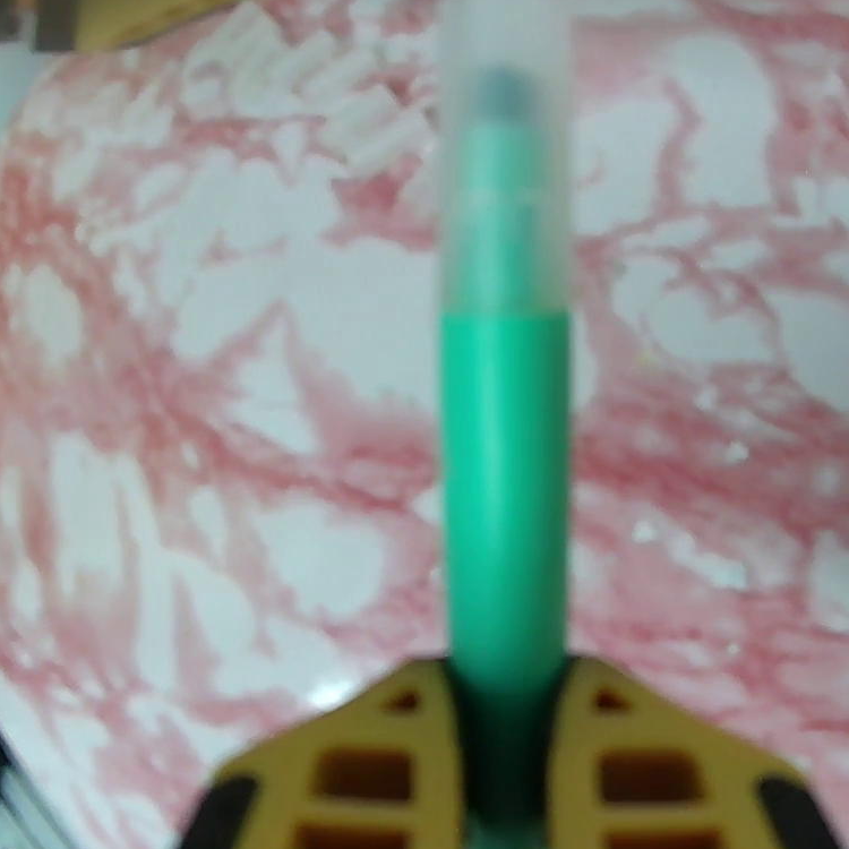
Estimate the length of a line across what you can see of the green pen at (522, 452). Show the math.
Actual size ≈ 1.3 cm
Endpoints: (443, 452), (568, 452)
Size in the image = 568 - 443 = 125 px
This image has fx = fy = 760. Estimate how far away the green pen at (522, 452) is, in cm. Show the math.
Depth = focal length * actual size / size in the image = 760 * 1.3 / 125 = 7.9 cm
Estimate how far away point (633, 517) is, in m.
0.224
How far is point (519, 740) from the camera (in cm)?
8.1
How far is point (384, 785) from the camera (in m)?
0.071
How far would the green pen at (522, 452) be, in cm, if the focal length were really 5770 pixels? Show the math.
Depth = focal length * actual size / size in the image = 5770 * 1.3 / 125 = 60.0 cm
